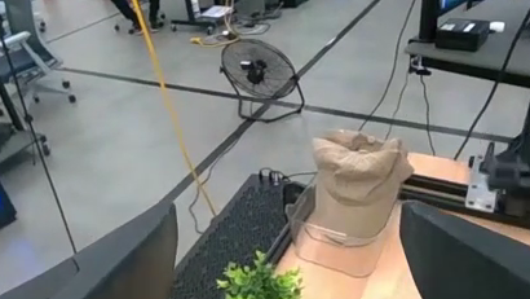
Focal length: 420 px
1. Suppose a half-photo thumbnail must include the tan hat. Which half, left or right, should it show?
Right
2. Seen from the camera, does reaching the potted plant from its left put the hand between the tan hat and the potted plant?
No
